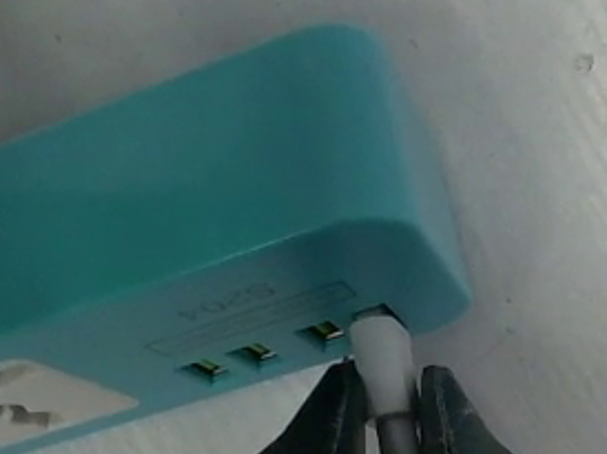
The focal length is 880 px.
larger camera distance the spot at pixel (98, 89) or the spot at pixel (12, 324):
the spot at pixel (98, 89)
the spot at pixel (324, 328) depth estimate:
13.9 centimetres
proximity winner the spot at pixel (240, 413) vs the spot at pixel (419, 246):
the spot at pixel (419, 246)
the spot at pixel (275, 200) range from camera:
11.2 centimetres
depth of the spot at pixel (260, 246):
11.1 centimetres
